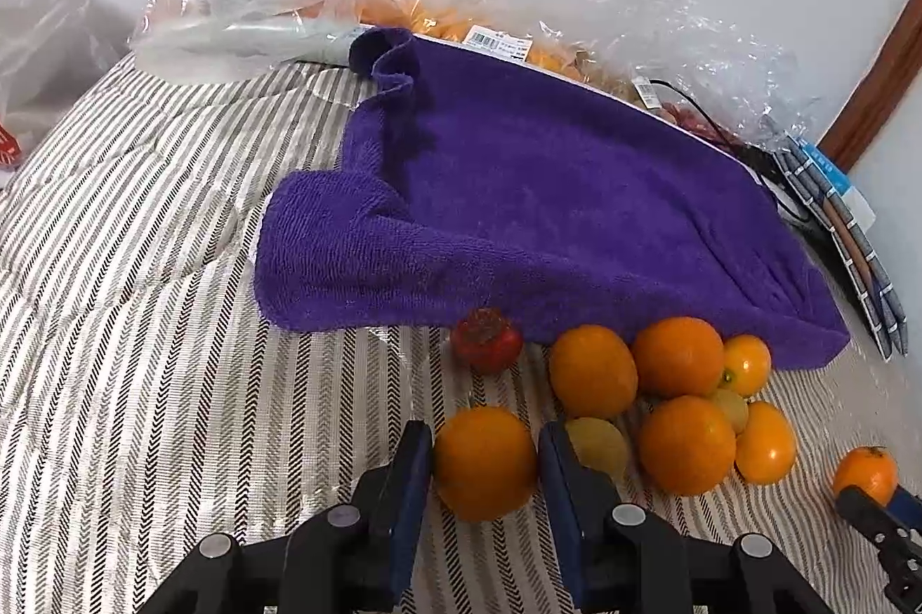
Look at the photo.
<question>Camera-to-small red tomato at pixel (484, 339) range? Answer in centimeters. Format: JSON</question>
<answer>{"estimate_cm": 14.7}</answer>
<question>Camera-to-purple towel at pixel (489, 180) range? Answer in centimeters. Format: JSON</question>
<answer>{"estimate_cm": 22.4}</answer>
<question>Camera-to-striped quilt at pixel (118, 405) range? Answer in centimeters. Format: JSON</question>
<answer>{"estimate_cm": 10.1}</answer>
<question>Hey, how wide's the small red tomato at pixel (484, 339)? Answer in centimeters. Format: JSON</question>
<answer>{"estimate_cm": 2.3}</answer>
<question>Quick check: how far is the striped quilt at pixel (118, 405) from the purple towel at pixel (489, 180)? Answer in centimeters. Format: JSON</question>
<answer>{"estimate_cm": 20.2}</answer>
